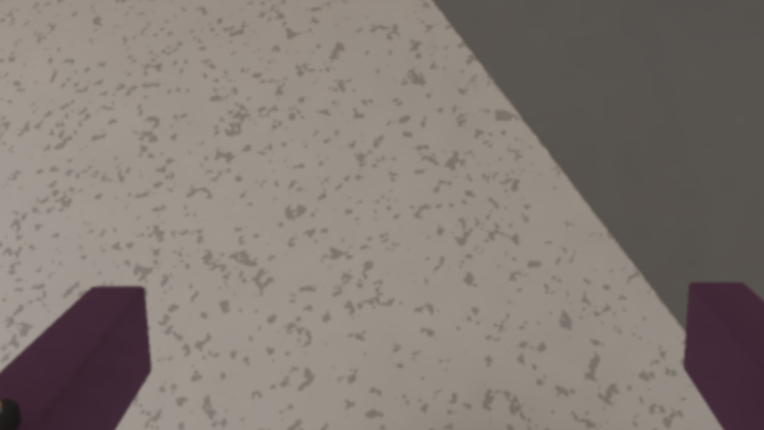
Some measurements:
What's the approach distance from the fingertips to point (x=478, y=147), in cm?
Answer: 40.6 centimeters
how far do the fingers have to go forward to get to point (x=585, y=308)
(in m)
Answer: 0.312 meters
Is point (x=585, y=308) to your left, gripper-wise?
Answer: No
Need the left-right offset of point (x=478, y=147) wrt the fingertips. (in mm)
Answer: Right: 43 millimeters
